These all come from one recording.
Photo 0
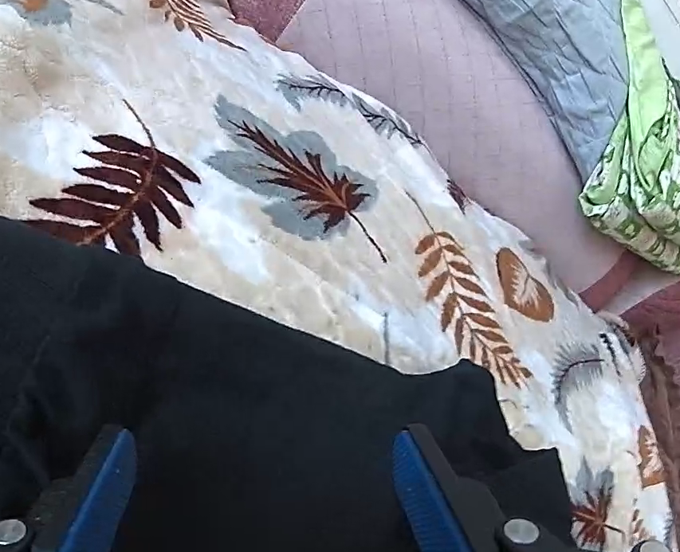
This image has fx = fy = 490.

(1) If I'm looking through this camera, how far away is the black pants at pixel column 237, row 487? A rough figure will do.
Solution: 0.15 meters.
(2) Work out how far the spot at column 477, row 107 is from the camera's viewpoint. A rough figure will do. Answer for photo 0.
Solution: 0.57 meters.
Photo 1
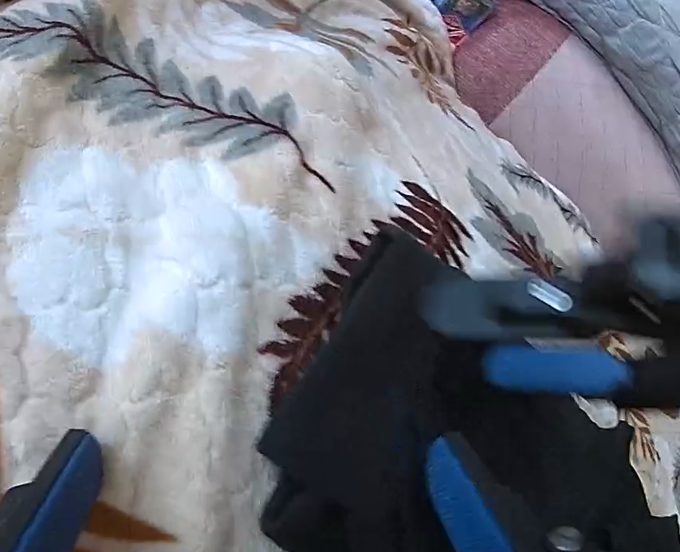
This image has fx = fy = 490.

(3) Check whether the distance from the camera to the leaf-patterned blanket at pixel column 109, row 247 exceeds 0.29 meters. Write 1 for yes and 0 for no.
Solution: 0
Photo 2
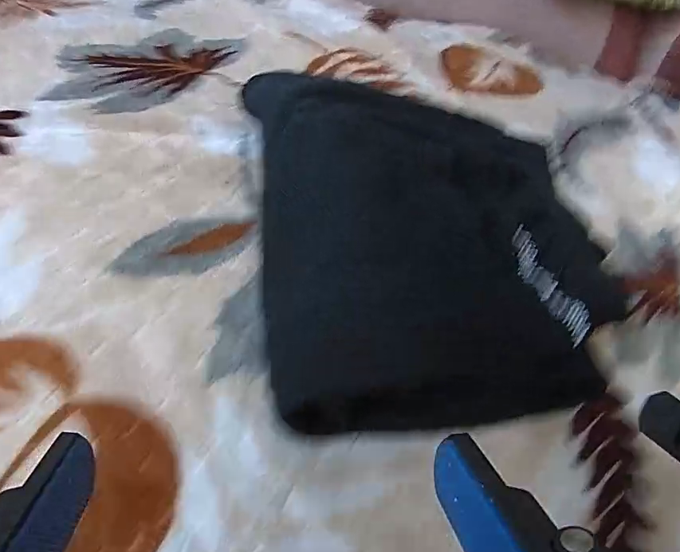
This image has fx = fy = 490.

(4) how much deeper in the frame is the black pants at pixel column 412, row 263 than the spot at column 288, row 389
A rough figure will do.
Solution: 0.03 meters.
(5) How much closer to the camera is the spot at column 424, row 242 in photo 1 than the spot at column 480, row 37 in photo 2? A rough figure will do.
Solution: 0.26 meters.
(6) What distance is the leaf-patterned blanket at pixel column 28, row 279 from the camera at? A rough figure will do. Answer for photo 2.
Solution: 0.18 meters.
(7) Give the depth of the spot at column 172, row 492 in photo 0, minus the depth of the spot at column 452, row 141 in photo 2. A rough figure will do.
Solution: -0.12 meters.
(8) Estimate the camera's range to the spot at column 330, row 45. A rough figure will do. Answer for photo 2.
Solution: 0.38 meters.
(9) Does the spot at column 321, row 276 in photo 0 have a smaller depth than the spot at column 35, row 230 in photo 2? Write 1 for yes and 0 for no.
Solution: 0
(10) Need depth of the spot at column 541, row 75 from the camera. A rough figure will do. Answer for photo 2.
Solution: 0.50 meters.
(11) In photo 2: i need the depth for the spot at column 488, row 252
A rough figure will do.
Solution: 0.21 meters.
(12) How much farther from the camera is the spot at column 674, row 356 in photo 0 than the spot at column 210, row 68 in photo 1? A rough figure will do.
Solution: 0.53 meters.
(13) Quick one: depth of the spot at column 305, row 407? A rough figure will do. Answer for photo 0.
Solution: 0.19 meters.
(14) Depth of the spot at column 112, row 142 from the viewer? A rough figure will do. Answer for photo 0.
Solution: 0.22 meters.
